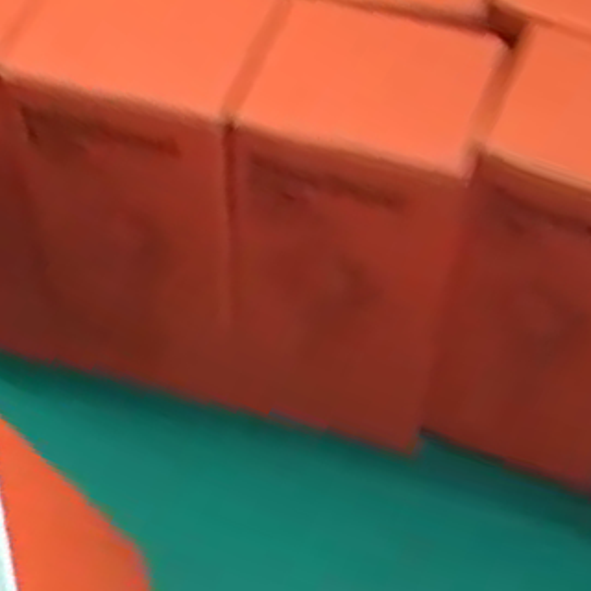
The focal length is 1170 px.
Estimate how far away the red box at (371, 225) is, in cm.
48.9
